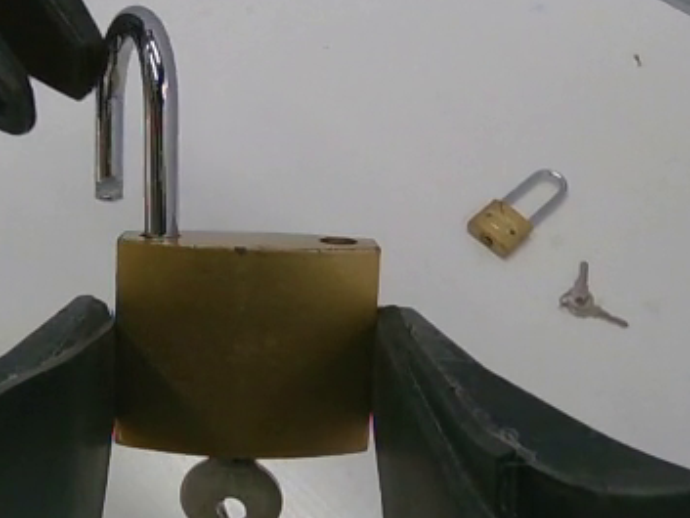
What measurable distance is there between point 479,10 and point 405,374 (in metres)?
0.534

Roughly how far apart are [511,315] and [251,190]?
17.9cm

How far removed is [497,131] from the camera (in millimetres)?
533

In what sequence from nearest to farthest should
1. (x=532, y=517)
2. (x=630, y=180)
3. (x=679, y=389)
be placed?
1. (x=532, y=517)
2. (x=679, y=389)
3. (x=630, y=180)

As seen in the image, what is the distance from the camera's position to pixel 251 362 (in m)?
0.138

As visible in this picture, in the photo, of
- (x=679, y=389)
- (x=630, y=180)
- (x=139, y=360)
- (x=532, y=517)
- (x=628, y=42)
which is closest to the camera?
(x=532, y=517)

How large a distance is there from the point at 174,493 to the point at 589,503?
36.5 cm

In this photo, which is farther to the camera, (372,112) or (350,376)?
(372,112)

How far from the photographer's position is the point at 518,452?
79mm

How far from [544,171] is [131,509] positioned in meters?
0.327

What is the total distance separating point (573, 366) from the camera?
44.3cm

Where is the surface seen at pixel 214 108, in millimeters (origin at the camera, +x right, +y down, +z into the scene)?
(-93, -107, 535)

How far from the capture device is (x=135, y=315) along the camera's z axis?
13.5 centimetres

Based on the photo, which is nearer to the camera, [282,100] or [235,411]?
[235,411]

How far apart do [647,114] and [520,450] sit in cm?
51.8

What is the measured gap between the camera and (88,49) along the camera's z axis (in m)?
0.159

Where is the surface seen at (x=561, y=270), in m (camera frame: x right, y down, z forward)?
(0.128, 0.006, 0.476)

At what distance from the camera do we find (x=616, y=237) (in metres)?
0.491

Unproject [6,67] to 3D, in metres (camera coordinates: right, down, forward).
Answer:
(-0.066, -0.038, 0.142)

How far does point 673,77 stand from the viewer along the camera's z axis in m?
0.568

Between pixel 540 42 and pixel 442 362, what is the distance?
521 mm

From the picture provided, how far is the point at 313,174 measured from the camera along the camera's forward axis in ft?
1.659

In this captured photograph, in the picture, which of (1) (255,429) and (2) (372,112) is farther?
(2) (372,112)
